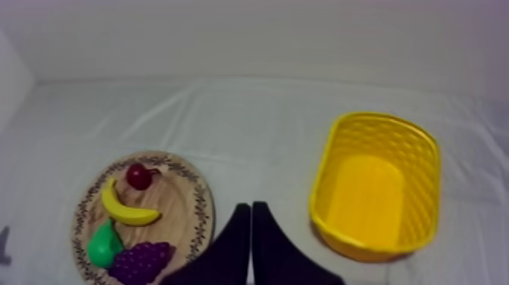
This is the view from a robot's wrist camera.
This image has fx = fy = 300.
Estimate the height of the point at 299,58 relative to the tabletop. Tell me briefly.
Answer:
It's 5.3 cm up.
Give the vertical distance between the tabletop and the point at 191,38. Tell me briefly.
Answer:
It's 10.5 cm up.
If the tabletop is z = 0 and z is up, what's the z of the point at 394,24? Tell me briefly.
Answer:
Its height is 15.3 cm.
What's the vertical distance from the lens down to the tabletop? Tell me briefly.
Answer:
The camera is at 45.7 cm.
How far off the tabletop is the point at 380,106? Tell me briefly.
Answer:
Its height is 0.0 cm.
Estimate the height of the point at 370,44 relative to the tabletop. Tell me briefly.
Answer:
It's 10.1 cm up.
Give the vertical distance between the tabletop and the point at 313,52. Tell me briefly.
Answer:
Its height is 6.9 cm.
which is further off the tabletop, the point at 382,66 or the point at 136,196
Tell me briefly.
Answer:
It's the point at 382,66.
